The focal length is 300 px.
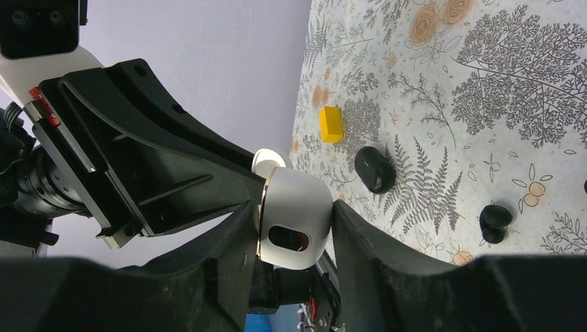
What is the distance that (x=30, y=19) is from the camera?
0.153 meters

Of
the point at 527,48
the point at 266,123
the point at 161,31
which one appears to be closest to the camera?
the point at 527,48

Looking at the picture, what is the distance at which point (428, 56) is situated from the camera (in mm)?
283

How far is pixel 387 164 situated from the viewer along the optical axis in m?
0.324

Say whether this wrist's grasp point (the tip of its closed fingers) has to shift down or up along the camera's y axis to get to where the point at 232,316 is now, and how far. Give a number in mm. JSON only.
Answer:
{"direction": "down", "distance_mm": 22}

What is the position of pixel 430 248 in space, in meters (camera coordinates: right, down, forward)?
(0.123, 0.073, 0.274)

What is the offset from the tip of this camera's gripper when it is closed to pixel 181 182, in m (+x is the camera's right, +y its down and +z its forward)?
(-0.066, -0.010, 0.024)

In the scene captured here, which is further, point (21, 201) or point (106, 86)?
point (21, 201)

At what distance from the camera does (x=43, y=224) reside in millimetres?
236

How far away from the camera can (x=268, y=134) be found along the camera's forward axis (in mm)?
739

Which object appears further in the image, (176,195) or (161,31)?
(161,31)

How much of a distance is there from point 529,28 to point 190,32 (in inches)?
23.23

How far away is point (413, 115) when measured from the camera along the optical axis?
0.300 meters

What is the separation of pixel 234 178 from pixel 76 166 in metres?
0.087

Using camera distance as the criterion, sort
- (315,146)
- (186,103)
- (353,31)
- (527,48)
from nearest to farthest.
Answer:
(527,48) → (353,31) → (315,146) → (186,103)

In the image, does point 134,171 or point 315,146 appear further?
point 315,146

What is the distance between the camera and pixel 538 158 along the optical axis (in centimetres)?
18.7

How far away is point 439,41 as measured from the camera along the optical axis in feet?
0.886

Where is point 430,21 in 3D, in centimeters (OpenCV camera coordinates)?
(12.7, -14.0, 28.1)

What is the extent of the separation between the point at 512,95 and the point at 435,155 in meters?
0.080

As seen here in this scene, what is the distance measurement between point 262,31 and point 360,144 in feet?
1.318

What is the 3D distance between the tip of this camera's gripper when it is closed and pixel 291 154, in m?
0.552

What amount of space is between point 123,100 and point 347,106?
329mm

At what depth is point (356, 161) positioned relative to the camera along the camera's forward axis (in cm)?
36.4

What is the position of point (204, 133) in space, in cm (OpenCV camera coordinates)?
(-5.4, -2.1, 17.7)

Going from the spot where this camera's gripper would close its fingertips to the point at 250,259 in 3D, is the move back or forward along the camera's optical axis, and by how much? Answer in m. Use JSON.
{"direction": "back", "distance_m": 0.037}

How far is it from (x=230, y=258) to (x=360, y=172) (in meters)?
0.292
